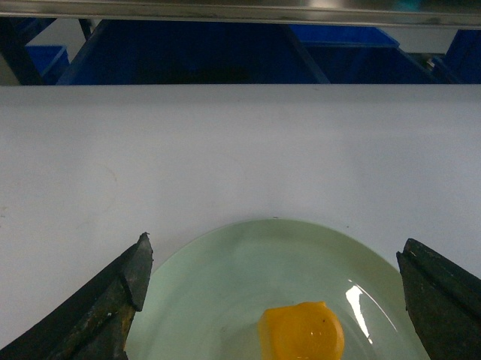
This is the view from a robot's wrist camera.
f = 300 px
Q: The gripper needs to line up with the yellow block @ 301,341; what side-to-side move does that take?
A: Measured sideways from the fingers, the position of the yellow block @ 301,341 is 1.4 cm right.
